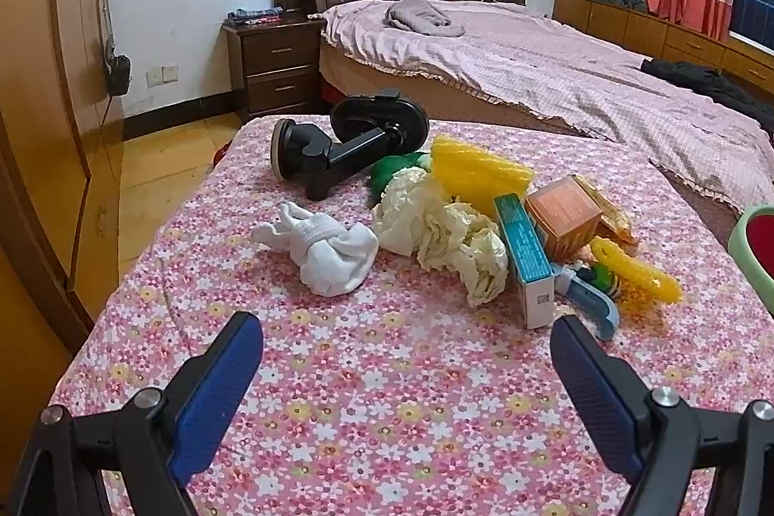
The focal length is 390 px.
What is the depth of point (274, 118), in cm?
52.3
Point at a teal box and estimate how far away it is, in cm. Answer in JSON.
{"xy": [528, 260], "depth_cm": 23.1}
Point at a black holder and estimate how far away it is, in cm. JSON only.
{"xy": [344, 152], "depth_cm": 35.6}
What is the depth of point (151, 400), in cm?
6.2
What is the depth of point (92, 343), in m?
0.187
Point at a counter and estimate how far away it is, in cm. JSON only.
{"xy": [414, 456], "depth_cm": 17.0}
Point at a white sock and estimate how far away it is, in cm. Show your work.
Location: (325, 247)
Edges: (279, 206), (364, 280)
Size in pixels = sqrt((364 - 279)**2 + (280 - 206)**2) = 113 px
Real size ~ 8.0 cm
Distance from the camera = focal length * real size / size in pixels = 390 * 8.0 / 113 = 27.6 cm
